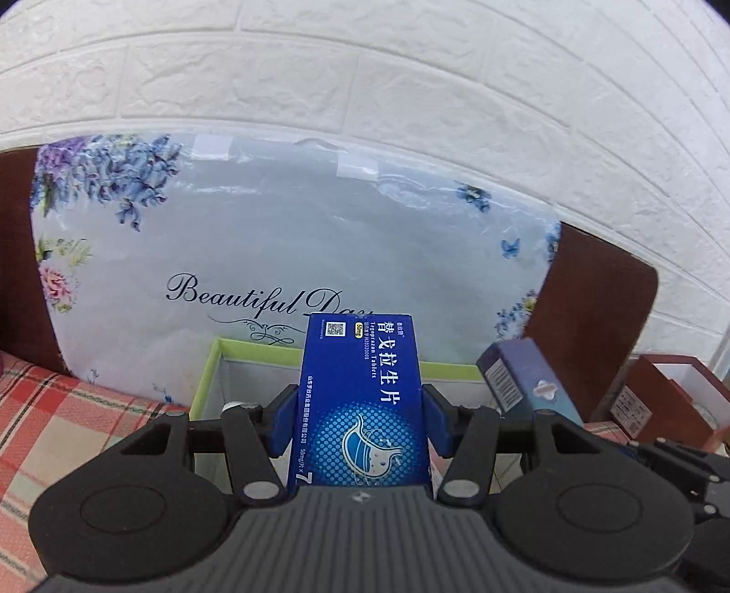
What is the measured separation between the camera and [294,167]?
0.716 ft

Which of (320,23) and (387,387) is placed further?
(320,23)

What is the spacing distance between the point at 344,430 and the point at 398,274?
0.527ft

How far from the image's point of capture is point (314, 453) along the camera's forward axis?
117 mm

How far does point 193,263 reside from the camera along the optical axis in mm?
240

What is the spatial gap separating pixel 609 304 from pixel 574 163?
0.533ft

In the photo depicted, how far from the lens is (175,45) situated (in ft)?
0.577

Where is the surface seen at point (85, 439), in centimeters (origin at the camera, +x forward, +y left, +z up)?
(22.1, 25.7, -12.2)

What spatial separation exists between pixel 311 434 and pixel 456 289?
19.1 centimetres

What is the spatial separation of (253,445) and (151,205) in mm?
220

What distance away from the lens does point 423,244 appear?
0.254 metres

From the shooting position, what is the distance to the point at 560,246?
0.878 ft

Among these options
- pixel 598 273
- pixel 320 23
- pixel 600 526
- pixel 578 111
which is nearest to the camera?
pixel 600 526

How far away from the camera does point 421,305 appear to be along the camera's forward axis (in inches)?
10.94

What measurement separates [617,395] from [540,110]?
0.427m

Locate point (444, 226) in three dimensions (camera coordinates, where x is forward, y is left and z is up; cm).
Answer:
(24.9, -6.4, 6.3)

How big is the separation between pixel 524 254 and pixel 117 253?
34.4 centimetres

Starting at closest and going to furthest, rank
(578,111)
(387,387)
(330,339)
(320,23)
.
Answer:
(387,387), (330,339), (320,23), (578,111)

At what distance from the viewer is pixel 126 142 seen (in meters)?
0.192

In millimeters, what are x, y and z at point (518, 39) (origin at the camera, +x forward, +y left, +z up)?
(196, -133, 228)

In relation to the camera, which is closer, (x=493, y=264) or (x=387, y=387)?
(x=387, y=387)

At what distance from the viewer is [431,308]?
280mm

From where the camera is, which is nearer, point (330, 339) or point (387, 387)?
point (387, 387)
